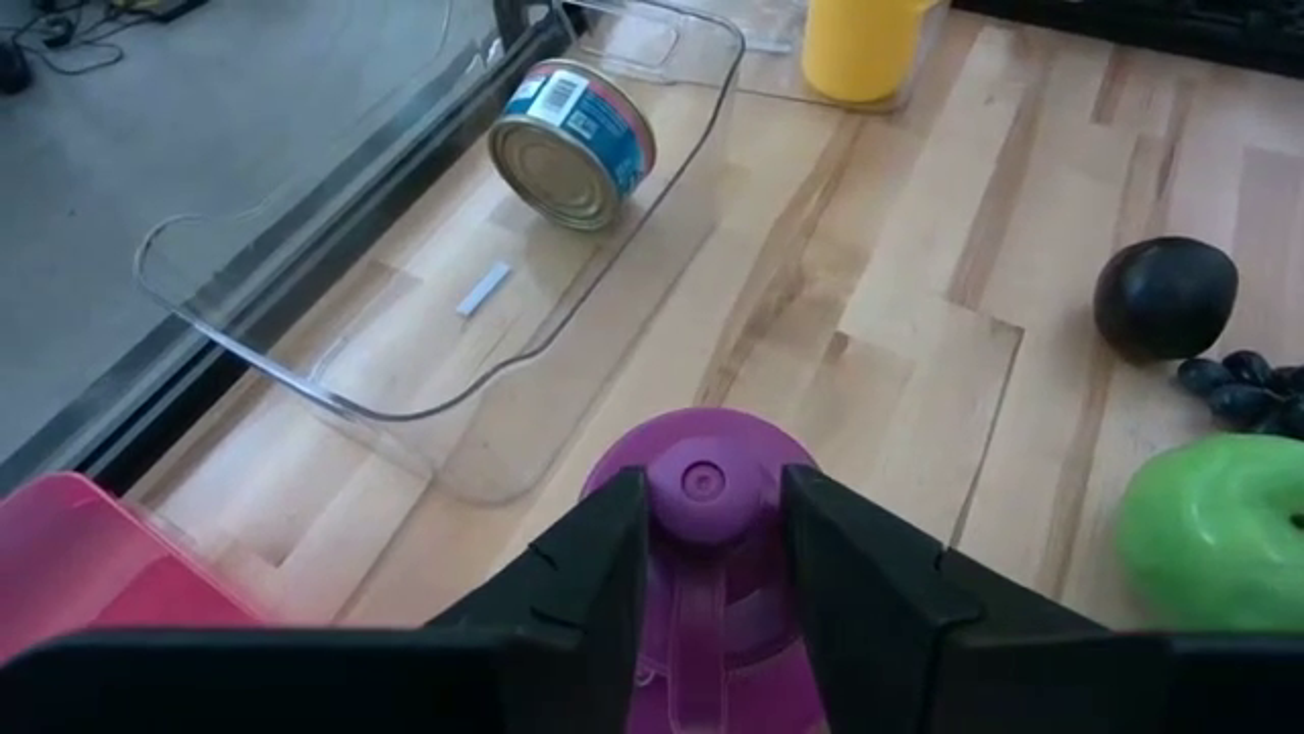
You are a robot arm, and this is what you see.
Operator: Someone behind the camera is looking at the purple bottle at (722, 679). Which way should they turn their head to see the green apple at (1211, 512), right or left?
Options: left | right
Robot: right
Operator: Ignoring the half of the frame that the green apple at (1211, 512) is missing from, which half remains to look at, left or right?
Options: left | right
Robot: right
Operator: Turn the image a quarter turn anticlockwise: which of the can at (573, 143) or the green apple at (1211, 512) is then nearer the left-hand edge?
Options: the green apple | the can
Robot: the can
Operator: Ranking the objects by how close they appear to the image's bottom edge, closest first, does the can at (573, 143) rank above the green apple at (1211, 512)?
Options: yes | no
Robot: no
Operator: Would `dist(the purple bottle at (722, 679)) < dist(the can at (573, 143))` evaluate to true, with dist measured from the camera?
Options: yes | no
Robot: yes
